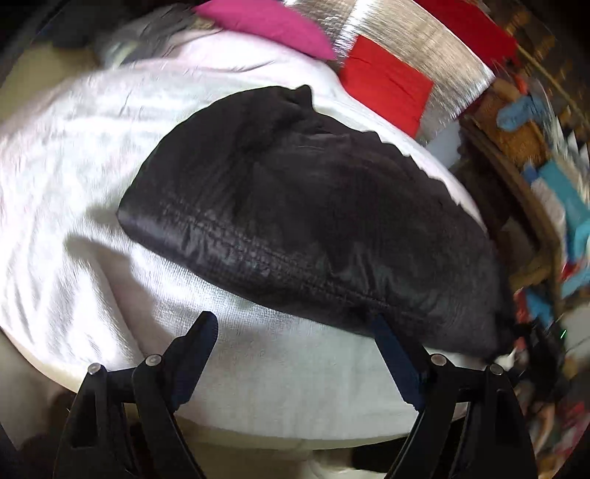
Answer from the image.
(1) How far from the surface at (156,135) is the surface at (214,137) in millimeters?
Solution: roughly 119 millimeters
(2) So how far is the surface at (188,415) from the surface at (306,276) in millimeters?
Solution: roughly 115 millimeters
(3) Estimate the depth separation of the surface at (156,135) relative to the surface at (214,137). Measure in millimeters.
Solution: roughly 55 millimeters
